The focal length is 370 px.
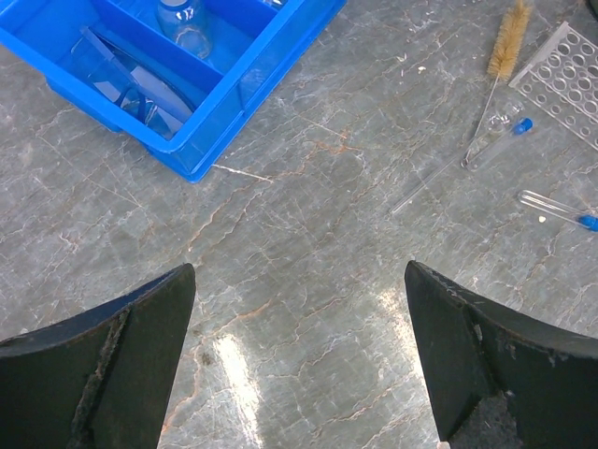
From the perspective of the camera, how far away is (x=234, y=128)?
361mm

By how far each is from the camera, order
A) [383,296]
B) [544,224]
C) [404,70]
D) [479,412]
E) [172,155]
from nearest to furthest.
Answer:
[479,412] → [172,155] → [383,296] → [544,224] → [404,70]

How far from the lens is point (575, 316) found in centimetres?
34.7

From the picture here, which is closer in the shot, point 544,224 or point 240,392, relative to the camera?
point 240,392

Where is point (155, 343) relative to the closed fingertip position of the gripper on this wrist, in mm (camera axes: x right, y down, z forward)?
(-43, 17, -40)

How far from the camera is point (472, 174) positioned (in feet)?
1.233

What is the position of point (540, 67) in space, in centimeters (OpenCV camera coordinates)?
(24.3, -16.2, 37.2)

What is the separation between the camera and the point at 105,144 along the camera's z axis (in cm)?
36.3

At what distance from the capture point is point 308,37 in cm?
39.1

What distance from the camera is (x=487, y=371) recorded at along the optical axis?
84mm

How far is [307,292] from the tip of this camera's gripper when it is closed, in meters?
0.196

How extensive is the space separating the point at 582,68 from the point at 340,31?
25.6cm

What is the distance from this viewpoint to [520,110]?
39.6 centimetres

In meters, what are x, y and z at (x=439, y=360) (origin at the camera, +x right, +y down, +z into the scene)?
(0.042, 0.042, 0.113)

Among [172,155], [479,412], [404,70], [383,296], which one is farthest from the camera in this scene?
[404,70]

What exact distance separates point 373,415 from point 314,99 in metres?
0.311

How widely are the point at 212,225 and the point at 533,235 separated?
0.317m

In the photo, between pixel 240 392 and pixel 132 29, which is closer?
pixel 240 392

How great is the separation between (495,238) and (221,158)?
284 mm

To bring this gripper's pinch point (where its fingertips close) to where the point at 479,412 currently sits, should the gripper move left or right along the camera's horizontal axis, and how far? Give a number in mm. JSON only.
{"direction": "right", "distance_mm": 44}

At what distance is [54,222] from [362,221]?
0.961 ft

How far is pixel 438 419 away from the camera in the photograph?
115mm

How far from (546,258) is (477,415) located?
0.335m

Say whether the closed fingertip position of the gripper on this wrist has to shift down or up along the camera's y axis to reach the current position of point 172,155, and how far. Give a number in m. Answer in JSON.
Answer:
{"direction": "up", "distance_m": 0.078}

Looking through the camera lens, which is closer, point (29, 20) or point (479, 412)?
point (479, 412)

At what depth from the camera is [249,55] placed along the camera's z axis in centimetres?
29.7

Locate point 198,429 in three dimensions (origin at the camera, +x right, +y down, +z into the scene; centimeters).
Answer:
(-9.0, 17.3, 30.9)
